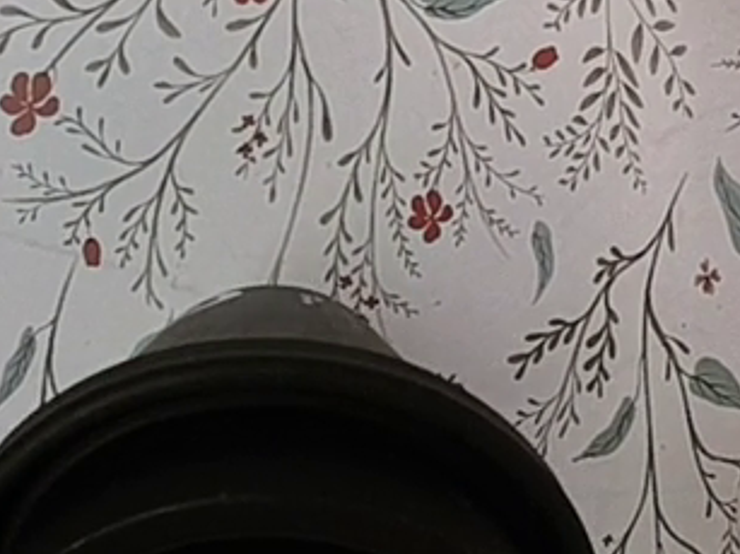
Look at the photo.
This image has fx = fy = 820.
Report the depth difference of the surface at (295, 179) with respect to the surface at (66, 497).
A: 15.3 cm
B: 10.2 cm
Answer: A
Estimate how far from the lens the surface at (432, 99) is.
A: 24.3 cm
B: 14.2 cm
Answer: A
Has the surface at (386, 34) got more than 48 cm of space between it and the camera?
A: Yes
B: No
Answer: B
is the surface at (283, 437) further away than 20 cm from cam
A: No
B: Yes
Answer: A
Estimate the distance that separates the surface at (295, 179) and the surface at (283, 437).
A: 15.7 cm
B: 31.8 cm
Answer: A
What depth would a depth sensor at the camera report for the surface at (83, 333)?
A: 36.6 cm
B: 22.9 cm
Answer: B
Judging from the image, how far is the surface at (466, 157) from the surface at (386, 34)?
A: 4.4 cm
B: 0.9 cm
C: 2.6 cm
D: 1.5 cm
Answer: A
